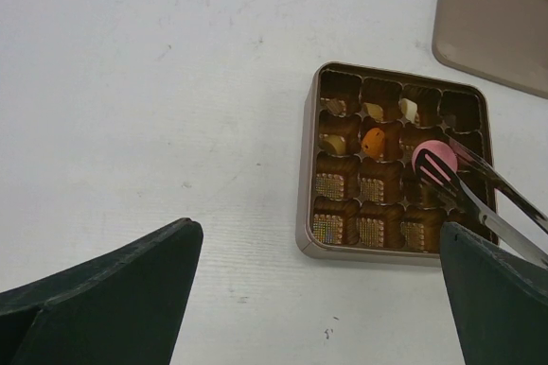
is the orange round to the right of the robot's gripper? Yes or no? Yes
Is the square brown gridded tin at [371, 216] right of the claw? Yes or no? Yes
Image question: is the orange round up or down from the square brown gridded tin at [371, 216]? up
